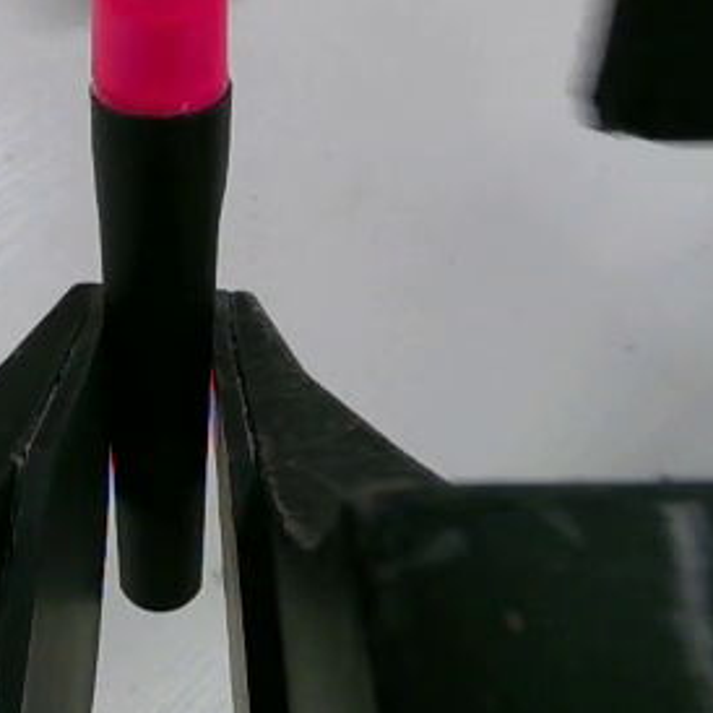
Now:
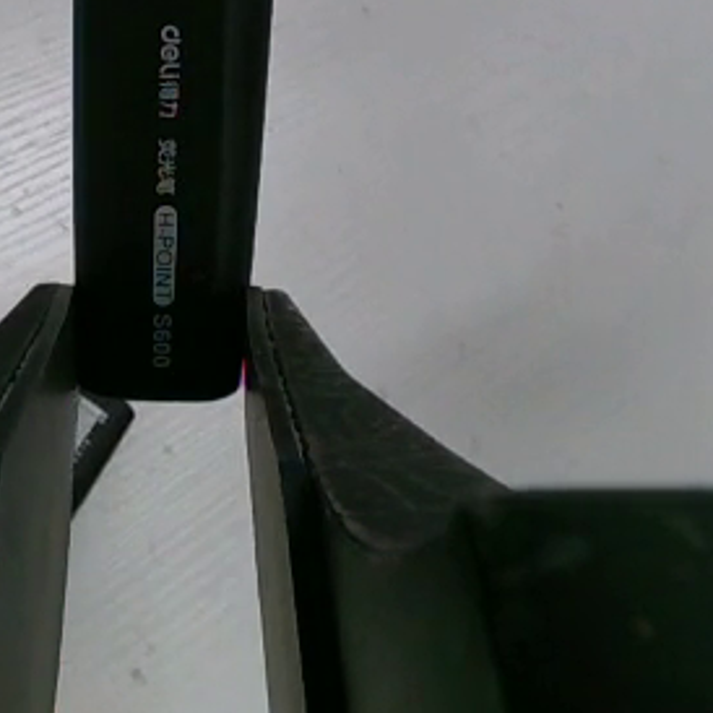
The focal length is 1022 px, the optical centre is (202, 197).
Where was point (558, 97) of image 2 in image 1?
[241, 115]
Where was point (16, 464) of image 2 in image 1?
on the gripper
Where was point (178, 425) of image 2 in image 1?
out of view
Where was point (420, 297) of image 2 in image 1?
hidden
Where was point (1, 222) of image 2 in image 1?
out of view
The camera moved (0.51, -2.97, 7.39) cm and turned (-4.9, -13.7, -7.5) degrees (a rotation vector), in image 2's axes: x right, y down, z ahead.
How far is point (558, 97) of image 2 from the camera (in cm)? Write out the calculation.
Same point in image 1: (241, 115)
Lens distortion: small
Without the rotation = (241, 115) rotated by (4.9, 13.7, 7.5) degrees = (511, 44)
Shift in y = 44 - 97 = -53 px
Pixels from centre = 44 - 197 = -153 px
Depth = (focal length * move down - pixels from centre * move ahead) / shift = (1022 * (-2.97) - (-153) * 7.39) / (-53) = (-3035.34 - (-1130.67)) / (-53) = -1904.67 / (-53) = 35.9 cm
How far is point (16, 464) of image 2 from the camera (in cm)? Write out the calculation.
Same point in image 1: it moves with the camera, so can't triangulate
Depth ≈ 9.1 cm
